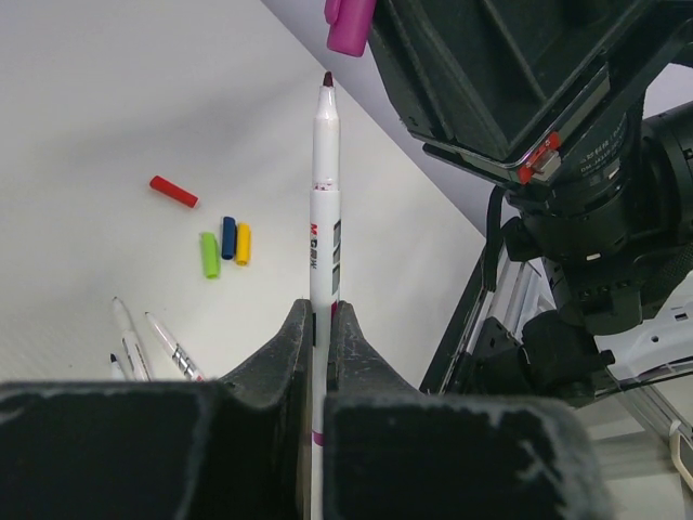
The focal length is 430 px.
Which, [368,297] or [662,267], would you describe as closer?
[662,267]

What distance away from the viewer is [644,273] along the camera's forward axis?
234mm

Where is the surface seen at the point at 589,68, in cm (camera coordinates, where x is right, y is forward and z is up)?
(8.1, 13.9, 6.4)

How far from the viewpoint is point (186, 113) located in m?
0.446

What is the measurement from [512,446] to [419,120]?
5.80 inches

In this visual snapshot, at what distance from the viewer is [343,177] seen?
546 mm

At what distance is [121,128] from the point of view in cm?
39.0

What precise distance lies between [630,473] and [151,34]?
0.988 meters

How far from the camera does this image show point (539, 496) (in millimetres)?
29

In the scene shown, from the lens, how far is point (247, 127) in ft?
1.602

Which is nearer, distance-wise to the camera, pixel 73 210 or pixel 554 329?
pixel 73 210

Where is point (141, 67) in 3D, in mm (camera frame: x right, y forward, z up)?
(-214, 440, 205)

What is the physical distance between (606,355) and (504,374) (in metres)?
0.109

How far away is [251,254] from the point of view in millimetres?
404

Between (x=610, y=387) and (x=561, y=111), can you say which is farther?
(x=610, y=387)

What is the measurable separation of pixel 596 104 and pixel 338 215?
0.101 meters

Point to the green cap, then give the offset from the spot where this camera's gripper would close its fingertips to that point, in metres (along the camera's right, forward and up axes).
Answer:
[209, 255], offset (-0.119, 0.220, 0.025)

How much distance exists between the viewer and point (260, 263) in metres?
0.404
